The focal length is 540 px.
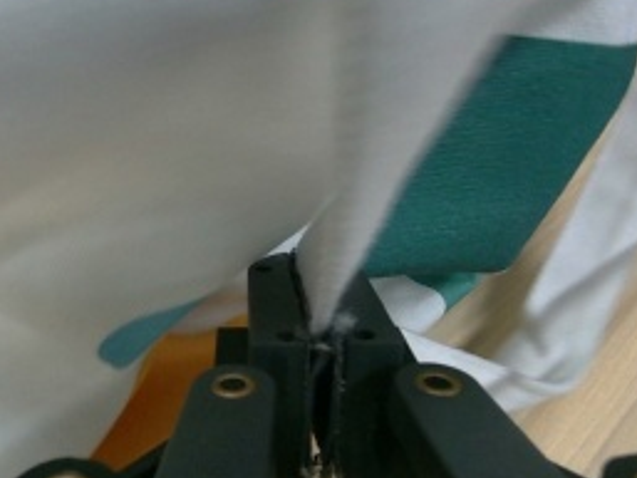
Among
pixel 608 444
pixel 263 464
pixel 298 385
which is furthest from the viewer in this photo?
pixel 608 444

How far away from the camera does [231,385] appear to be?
71 millimetres

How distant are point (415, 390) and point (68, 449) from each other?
0.317ft

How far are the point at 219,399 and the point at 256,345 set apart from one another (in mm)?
12

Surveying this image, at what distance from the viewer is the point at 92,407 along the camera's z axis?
0.428 ft

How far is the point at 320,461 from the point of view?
0.081 m

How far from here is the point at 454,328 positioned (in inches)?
7.68

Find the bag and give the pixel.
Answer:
[40,122]

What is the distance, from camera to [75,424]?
0.127 metres

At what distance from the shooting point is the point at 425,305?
0.191 meters

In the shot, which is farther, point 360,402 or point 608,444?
point 608,444

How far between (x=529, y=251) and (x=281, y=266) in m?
0.154

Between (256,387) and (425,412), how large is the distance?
0.069ft

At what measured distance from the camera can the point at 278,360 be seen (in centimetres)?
7.6

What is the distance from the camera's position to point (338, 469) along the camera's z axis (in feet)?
0.259

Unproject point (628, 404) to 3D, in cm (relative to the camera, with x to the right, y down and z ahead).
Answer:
(10.4, 5.6, 19.1)

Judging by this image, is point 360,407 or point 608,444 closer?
point 360,407

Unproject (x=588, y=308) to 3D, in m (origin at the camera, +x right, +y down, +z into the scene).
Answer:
(0.095, 0.025, 0.201)
